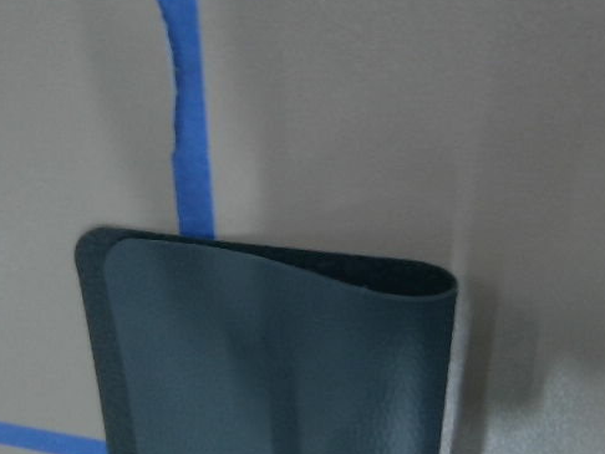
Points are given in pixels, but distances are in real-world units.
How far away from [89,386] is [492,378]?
12.3 centimetres

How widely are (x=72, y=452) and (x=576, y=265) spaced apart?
17.0 centimetres

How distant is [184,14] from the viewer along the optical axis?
0.432 ft

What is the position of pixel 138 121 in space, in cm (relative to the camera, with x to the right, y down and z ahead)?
(-4.1, -2.6, 14.5)

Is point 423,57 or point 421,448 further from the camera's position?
point 421,448

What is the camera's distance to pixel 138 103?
0.143m

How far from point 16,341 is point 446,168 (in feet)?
0.471

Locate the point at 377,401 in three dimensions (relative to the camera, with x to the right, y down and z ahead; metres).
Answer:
(0.018, 0.043, 0.139)

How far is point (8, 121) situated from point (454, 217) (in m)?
0.118

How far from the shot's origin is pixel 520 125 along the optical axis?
121 mm

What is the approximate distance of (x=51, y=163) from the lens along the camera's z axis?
156 mm

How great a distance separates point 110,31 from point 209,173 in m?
0.040

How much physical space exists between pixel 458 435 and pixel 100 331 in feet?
0.346

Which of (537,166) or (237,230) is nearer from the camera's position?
(537,166)

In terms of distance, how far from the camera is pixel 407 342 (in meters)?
0.131

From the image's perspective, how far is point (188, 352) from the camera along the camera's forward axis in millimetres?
158

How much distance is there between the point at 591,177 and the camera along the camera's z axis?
121 millimetres

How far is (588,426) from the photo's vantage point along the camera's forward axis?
143mm

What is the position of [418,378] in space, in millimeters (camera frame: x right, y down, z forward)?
(28, 36, 135)

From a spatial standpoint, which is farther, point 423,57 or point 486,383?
point 486,383

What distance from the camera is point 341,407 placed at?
0.144 metres
